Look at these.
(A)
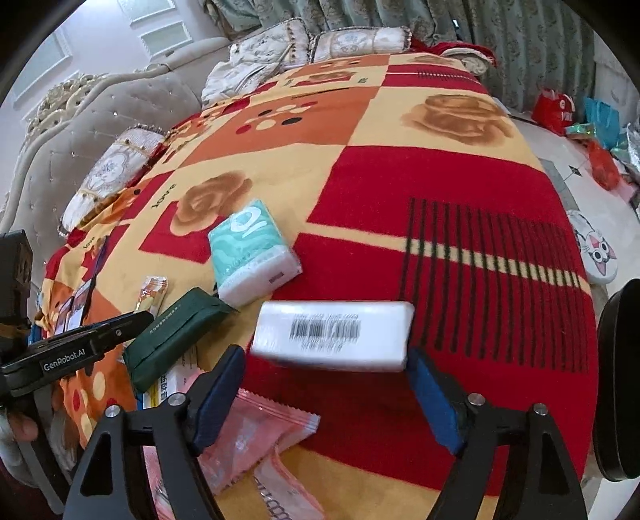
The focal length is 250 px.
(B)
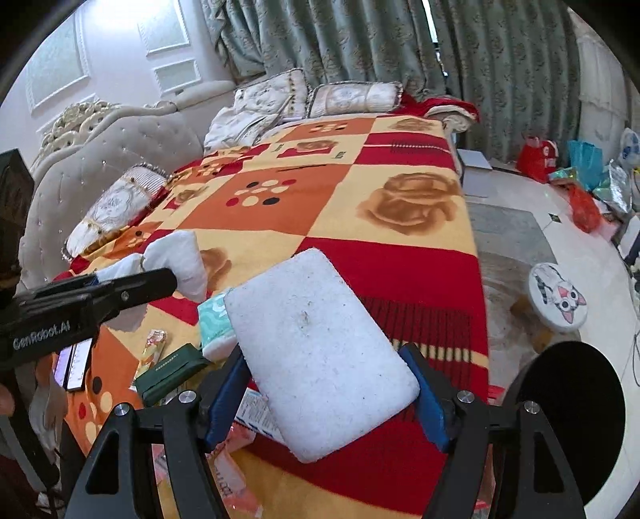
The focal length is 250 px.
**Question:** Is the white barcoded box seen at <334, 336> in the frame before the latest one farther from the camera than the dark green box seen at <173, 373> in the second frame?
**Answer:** no

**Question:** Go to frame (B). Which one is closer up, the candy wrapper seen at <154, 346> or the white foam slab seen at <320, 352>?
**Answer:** white foam slab

